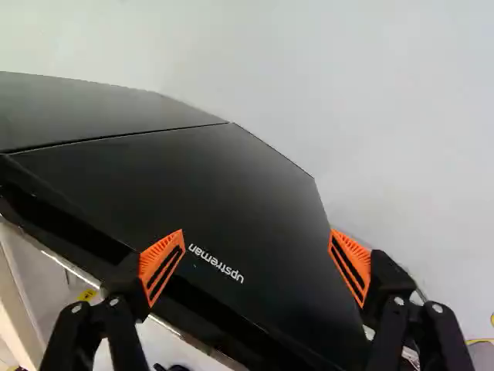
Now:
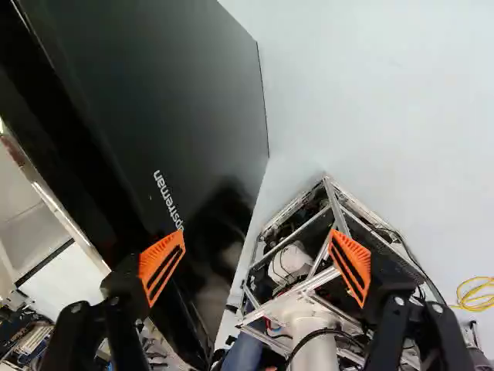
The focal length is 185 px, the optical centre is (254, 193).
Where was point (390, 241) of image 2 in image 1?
hidden
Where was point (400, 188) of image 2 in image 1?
[393, 224]
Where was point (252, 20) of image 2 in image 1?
[230, 110]
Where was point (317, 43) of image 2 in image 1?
[285, 118]
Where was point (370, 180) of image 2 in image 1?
[362, 220]
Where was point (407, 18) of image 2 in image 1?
[354, 87]
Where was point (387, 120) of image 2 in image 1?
[360, 167]
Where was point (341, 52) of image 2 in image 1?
[306, 121]
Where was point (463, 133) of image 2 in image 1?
[437, 167]
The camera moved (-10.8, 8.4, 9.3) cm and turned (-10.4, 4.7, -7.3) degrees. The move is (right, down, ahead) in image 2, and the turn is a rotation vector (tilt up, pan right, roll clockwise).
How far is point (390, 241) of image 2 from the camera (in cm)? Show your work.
Same point in image 1: hidden, so can't triangulate
Depth ≈ 91.5 cm
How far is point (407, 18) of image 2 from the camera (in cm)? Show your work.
Same point in image 1: (354, 87)
Lens distortion: too large to triangulate
Depth ≈ 58.5 cm
